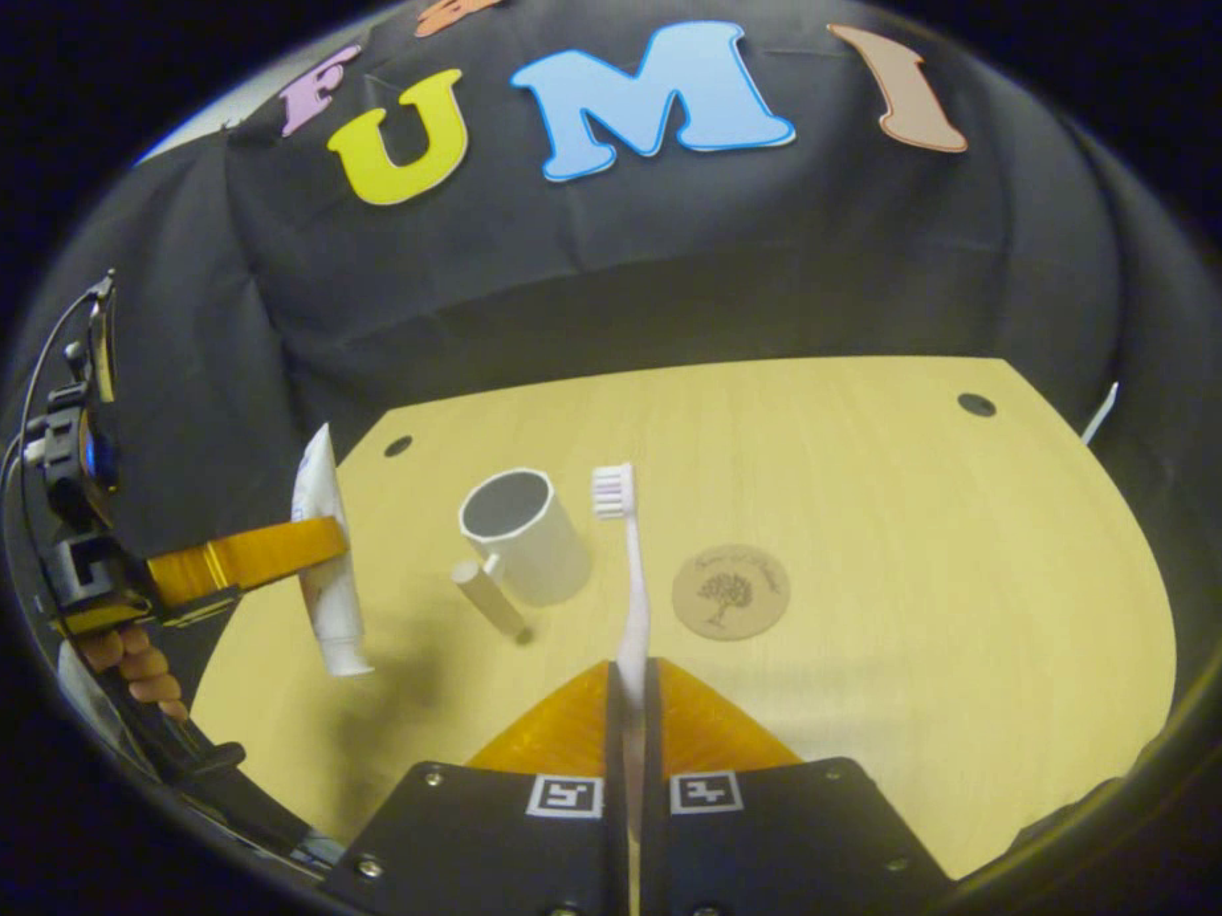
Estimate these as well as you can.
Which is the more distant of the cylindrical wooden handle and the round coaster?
round coaster
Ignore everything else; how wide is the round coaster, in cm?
8.9
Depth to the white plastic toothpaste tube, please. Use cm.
19.5
